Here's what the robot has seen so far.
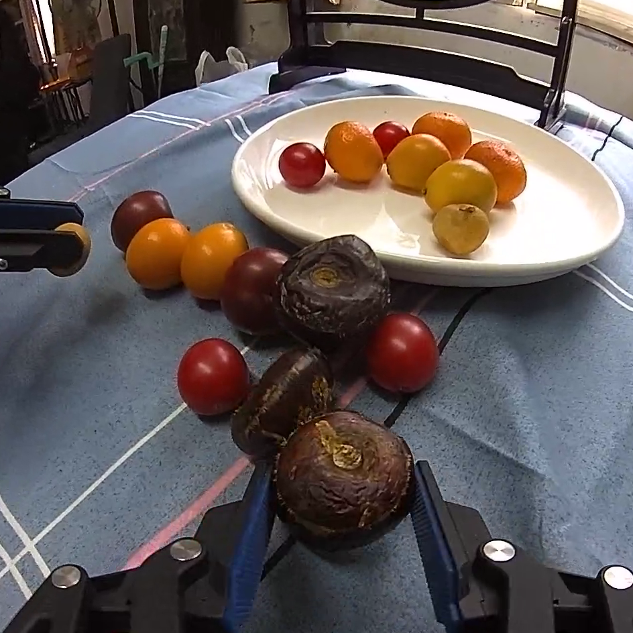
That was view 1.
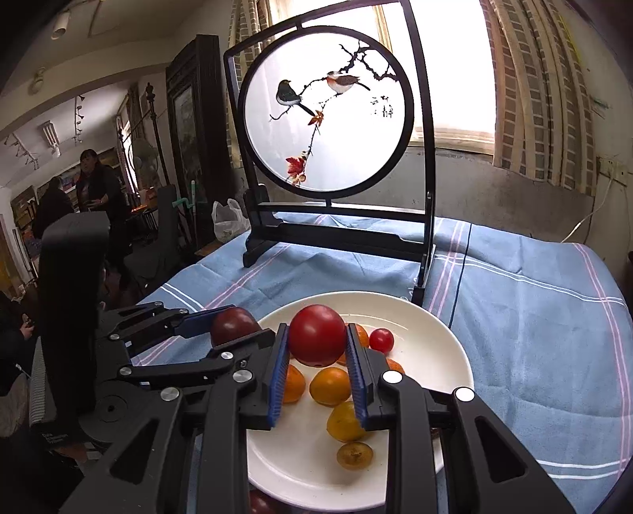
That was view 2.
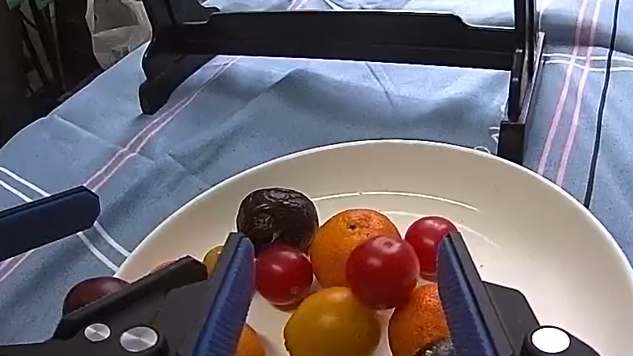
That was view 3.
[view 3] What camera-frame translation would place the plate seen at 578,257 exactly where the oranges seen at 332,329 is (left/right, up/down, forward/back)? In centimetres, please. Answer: left by 11.3 cm / down by 2.0 cm / back by 2.0 cm
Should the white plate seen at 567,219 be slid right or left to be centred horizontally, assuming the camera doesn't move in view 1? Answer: left
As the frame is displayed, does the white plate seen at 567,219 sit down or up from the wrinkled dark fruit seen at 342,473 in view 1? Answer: up
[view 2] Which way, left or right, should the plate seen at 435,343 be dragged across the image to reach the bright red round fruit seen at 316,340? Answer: left
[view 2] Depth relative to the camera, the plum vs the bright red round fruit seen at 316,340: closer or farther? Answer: farther
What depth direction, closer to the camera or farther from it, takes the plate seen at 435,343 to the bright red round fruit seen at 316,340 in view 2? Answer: closer
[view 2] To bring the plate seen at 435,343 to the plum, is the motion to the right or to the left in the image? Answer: left
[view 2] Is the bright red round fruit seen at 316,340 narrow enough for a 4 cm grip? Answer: yes
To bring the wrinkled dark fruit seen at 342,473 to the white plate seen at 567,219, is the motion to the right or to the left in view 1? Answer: right
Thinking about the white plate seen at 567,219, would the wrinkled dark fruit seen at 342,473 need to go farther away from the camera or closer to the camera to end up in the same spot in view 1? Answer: farther
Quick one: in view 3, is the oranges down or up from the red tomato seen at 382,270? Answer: down
